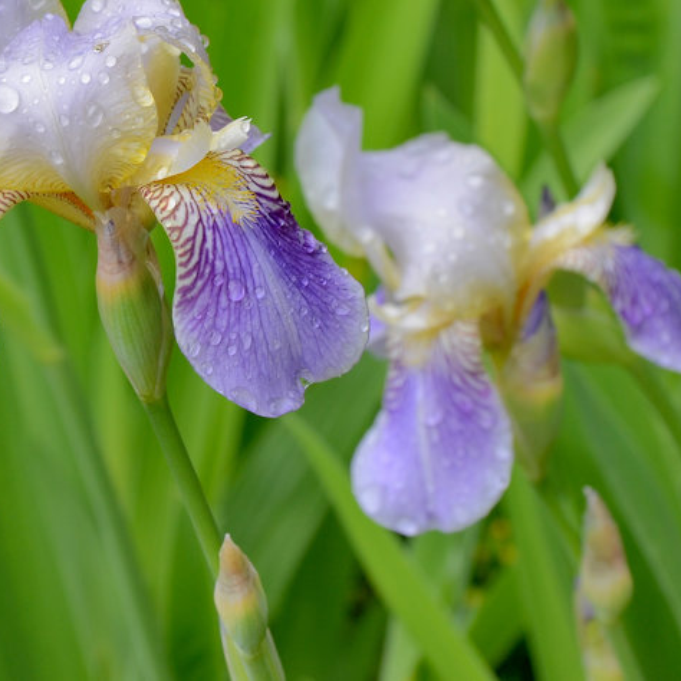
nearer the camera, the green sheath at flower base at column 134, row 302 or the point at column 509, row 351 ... the green sheath at flower base at column 134, row 302
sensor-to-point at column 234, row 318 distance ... 34.2 centimetres
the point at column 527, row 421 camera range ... 44.2 centimetres
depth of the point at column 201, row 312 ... 34.3 centimetres
